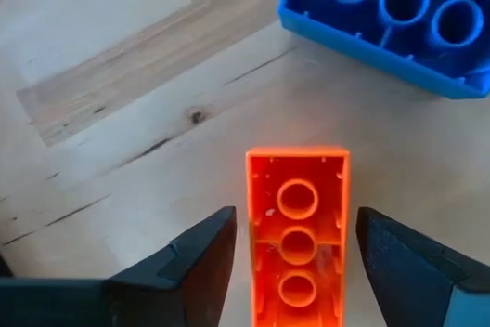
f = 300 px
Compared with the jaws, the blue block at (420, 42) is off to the right.
